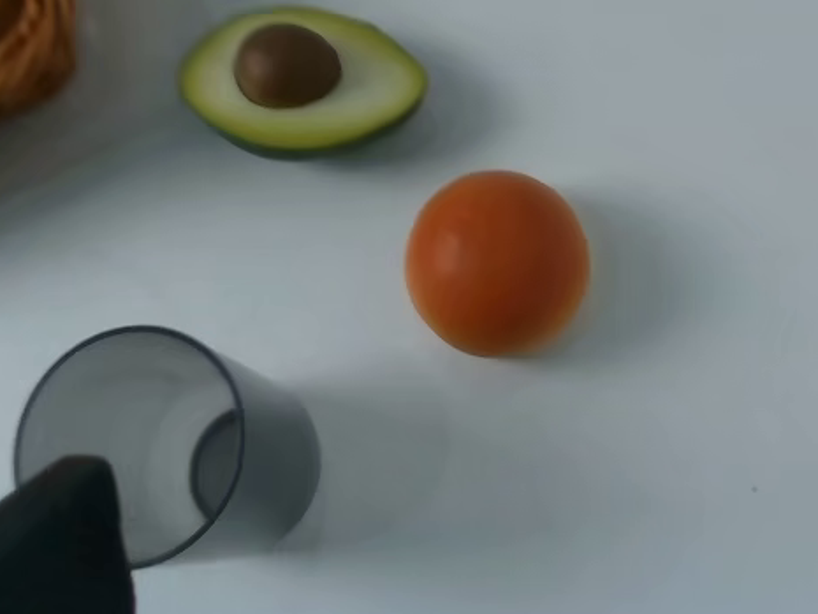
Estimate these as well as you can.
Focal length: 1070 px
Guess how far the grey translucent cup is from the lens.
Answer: 0.391 meters
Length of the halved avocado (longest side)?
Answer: 0.092 meters
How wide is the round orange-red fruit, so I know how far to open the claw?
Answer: 0.066 meters
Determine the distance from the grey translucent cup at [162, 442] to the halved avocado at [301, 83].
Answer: 0.140 meters
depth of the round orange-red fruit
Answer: 0.360 meters
